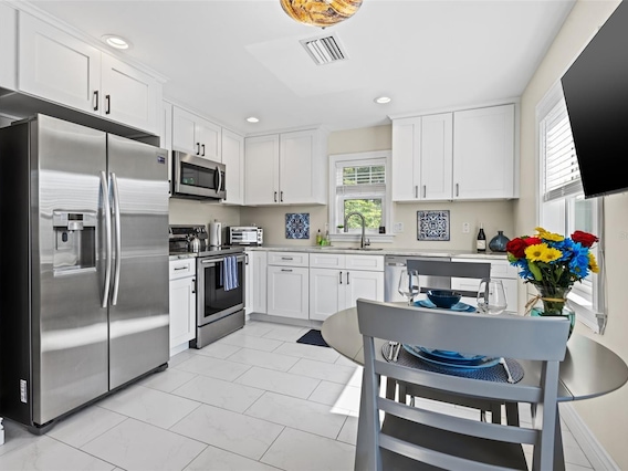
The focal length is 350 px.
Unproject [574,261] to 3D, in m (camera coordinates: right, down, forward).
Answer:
(0.80, 0.08, 1.09)

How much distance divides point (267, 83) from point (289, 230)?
2204mm

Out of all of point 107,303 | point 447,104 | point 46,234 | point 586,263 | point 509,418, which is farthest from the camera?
point 447,104

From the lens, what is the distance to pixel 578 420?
6.64ft

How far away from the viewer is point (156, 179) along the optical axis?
8.65ft

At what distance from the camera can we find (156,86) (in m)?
2.90

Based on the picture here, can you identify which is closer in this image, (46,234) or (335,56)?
(46,234)

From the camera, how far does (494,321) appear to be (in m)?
0.74

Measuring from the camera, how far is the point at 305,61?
2.67 m

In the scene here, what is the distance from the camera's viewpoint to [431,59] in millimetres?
2679

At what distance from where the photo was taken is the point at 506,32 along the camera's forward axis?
91.2 inches

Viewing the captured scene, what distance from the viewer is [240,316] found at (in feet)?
13.1

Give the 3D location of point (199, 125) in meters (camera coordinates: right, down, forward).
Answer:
(-1.26, -1.21, 3.80)

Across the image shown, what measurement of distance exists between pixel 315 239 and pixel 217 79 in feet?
7.83

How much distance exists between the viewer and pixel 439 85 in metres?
3.16

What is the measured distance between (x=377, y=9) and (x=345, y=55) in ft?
1.74

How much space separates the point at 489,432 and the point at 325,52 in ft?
8.16

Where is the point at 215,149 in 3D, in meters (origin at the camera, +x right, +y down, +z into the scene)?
(-1.17, -1.01, 4.07)

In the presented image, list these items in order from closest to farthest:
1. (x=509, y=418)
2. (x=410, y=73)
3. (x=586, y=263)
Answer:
(x=586, y=263)
(x=509, y=418)
(x=410, y=73)

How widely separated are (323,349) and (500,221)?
2362 millimetres

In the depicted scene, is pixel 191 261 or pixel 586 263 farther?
pixel 191 261

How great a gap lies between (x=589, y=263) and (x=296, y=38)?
82.9 inches

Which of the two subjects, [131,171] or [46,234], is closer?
[46,234]
